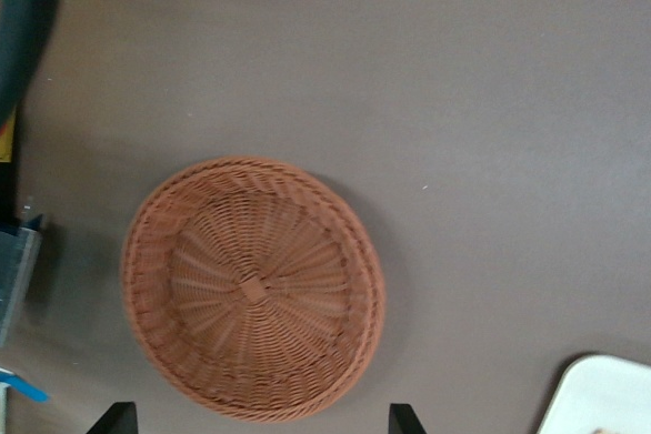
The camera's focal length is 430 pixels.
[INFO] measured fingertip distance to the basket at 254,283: 333 mm
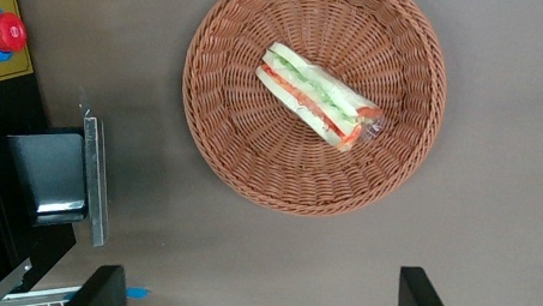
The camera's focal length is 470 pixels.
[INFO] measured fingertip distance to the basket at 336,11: 415 mm
